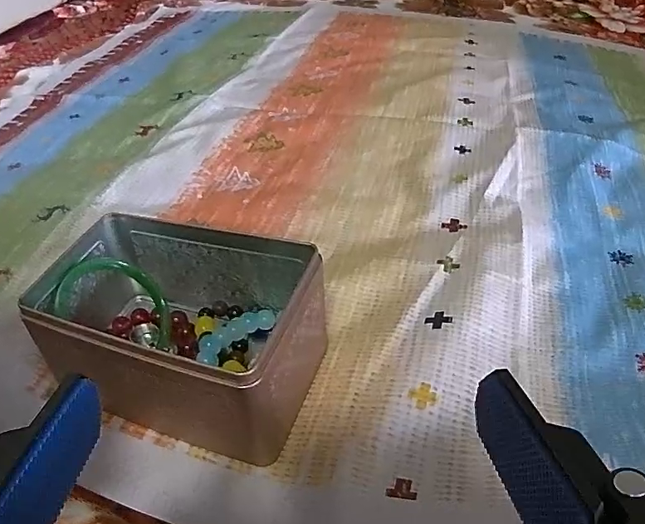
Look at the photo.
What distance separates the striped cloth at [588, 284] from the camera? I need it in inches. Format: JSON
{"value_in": 13}
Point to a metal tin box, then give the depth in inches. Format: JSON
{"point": [167, 389], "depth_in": 8}
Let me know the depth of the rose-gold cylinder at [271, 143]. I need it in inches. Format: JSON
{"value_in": null}
